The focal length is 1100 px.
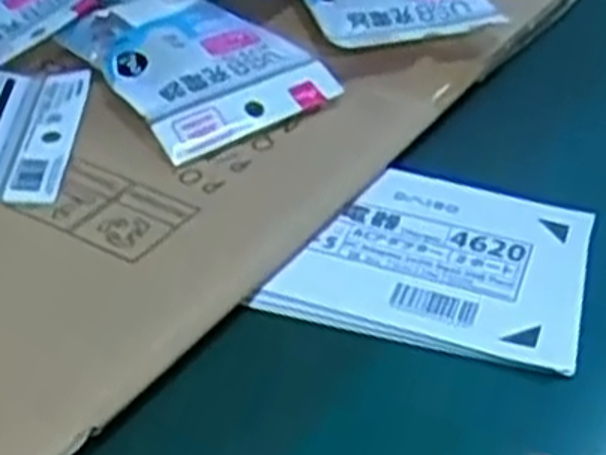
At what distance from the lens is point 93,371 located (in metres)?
0.573

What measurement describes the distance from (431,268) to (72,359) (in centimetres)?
20.8

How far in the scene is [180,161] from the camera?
51.2 cm

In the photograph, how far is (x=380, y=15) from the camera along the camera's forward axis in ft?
1.969

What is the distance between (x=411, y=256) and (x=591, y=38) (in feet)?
0.929

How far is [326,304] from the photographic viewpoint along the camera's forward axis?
1.484 feet

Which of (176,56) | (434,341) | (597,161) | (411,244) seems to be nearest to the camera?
(434,341)

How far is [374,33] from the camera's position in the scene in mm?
589

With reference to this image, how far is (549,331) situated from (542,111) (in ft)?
1.170

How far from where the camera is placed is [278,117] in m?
0.536

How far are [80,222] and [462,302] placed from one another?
0.547ft

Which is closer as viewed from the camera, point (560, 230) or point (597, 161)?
point (560, 230)

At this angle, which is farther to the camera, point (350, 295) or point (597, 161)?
point (597, 161)

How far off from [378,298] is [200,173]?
10.8 cm

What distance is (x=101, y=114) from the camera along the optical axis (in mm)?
539

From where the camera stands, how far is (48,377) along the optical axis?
577 mm

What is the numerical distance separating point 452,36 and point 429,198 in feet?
0.382

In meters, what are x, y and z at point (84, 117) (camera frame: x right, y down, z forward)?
(-0.107, -0.054, 0.537)

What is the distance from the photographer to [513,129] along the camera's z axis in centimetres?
78.2

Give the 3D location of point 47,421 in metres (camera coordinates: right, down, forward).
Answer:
(-0.139, 0.105, 0.584)

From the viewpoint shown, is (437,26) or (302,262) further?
(437,26)

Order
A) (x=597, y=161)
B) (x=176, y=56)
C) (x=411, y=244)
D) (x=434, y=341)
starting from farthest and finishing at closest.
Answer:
(x=597, y=161)
(x=176, y=56)
(x=411, y=244)
(x=434, y=341)

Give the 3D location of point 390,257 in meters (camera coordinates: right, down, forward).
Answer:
(0.038, 0.013, 0.483)
